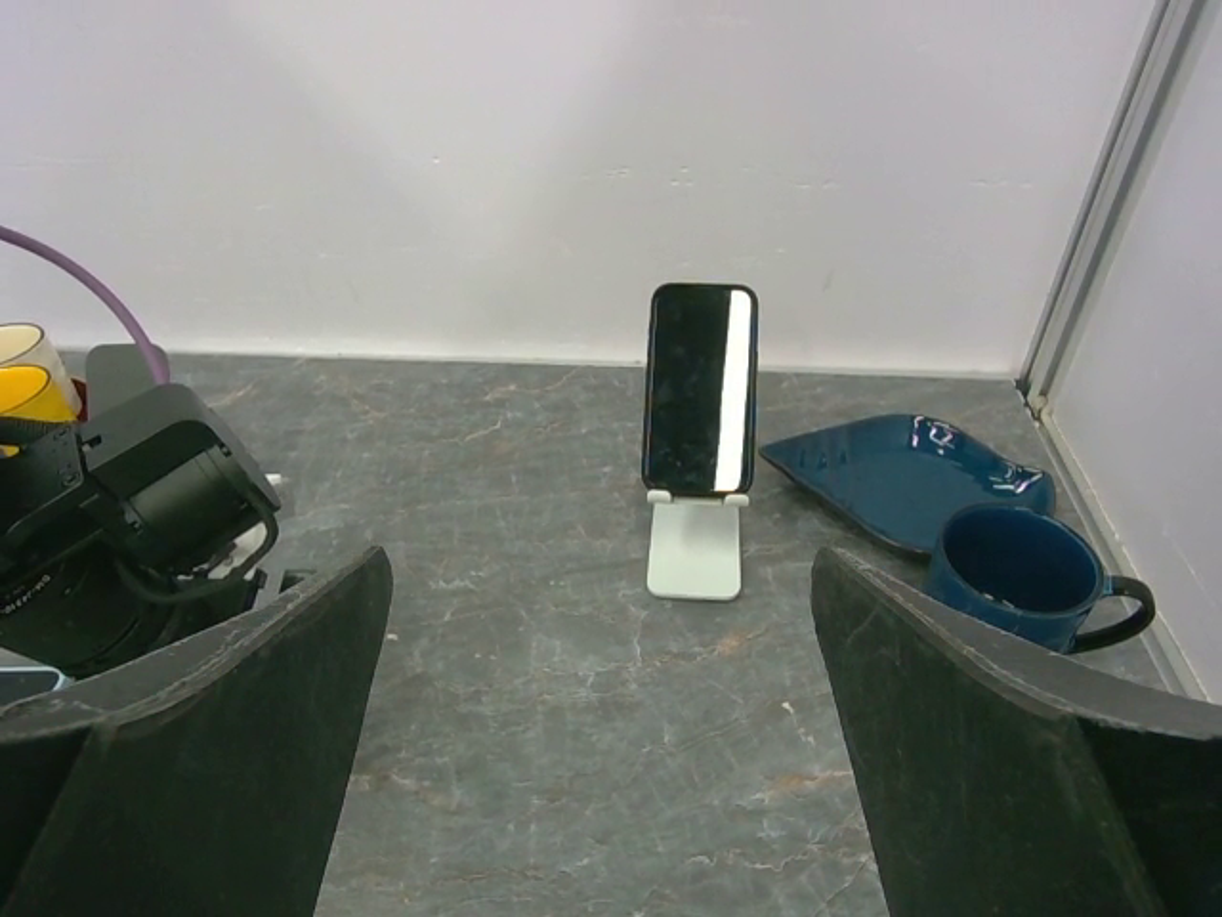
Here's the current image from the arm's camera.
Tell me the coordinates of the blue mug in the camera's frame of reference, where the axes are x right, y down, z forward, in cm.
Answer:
(25.8, 6.7, 47.9)
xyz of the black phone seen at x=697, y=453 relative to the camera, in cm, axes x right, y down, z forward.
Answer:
(6.1, -0.4, 50.3)
